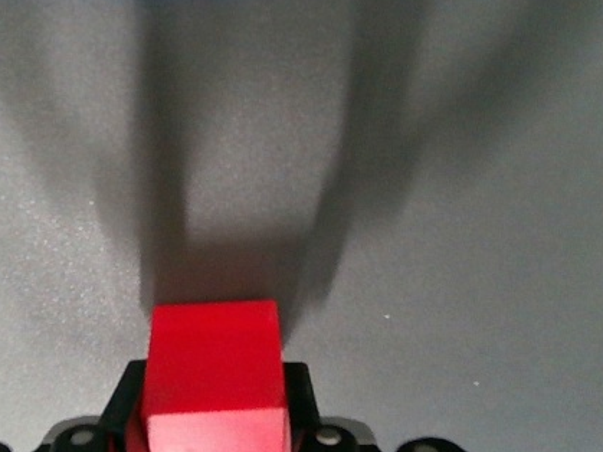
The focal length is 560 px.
does the red cube exceed 7.2 inches in distance from the camera -> Nope.
